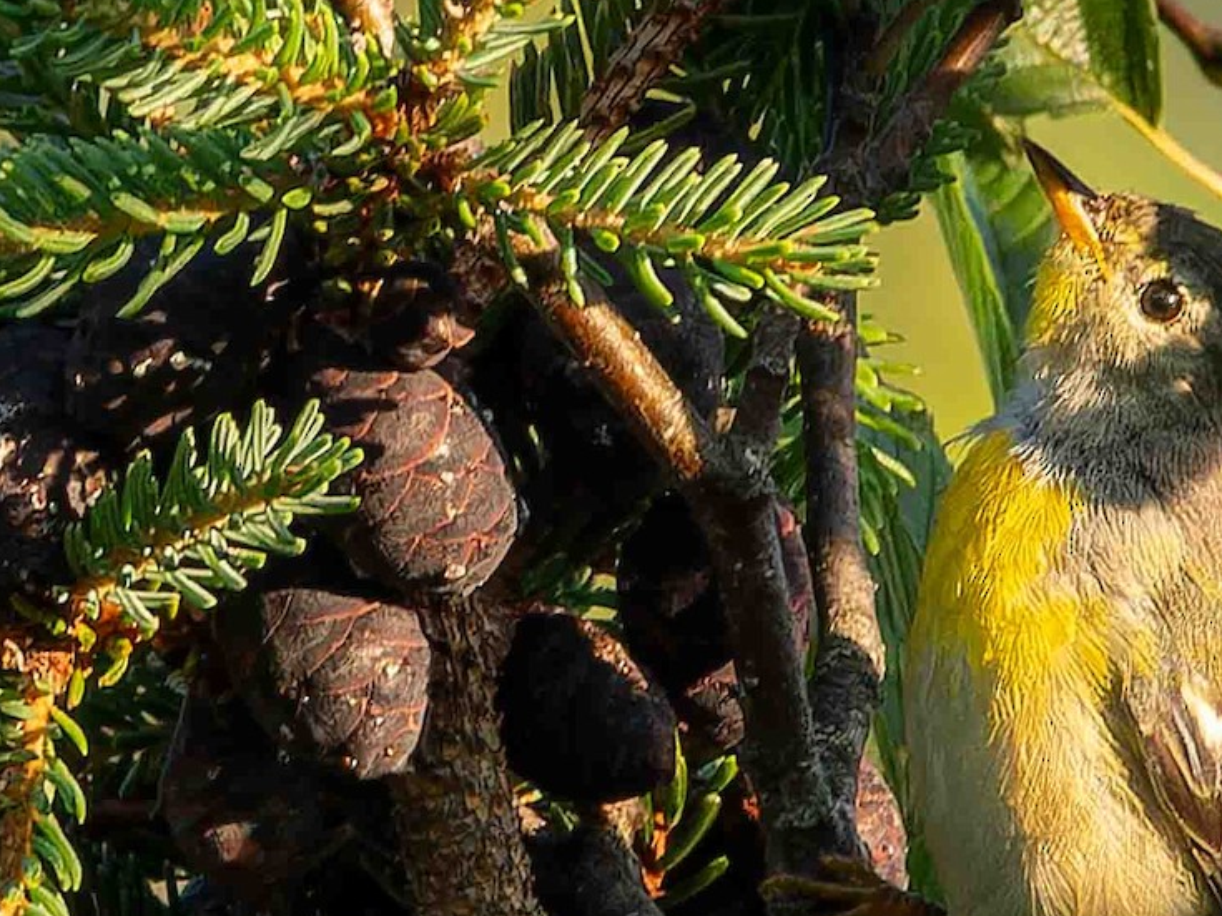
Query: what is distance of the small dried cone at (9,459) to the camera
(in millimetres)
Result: About 346 mm.
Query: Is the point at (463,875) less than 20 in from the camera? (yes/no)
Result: Yes.
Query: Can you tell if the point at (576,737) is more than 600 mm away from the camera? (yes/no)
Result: No.
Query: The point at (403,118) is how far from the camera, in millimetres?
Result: About 337 mm.
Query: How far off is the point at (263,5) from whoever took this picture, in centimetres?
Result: About 32.5 cm.
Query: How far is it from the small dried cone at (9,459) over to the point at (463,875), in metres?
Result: About 0.064 m.
